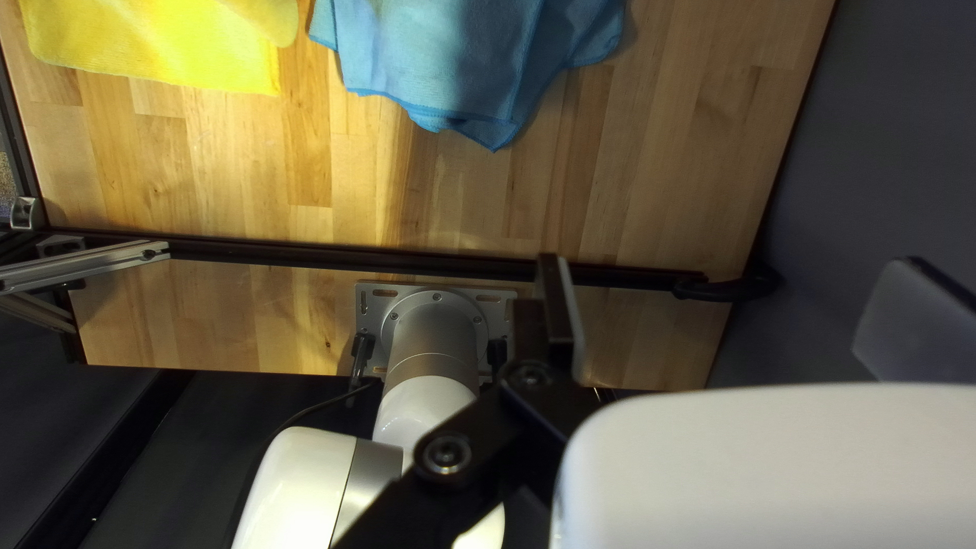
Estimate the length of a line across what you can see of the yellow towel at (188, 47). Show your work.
True size ≈ 21.0 cm
Opposite edges: (30, 47), (275, 47)
Apparent size = 275 - 30 = 245 px
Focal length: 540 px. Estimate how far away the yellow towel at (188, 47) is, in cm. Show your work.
Depth = focal length * true size / apparent size = 540 * 21.0 / 245 = 46.3 cm
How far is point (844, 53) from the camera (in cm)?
50.1
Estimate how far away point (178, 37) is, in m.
0.486
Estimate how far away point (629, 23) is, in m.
0.517
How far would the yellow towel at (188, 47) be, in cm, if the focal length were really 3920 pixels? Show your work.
Depth = focal length * true size / apparent size = 3920 * 21.0 / 245 = 336.0 cm
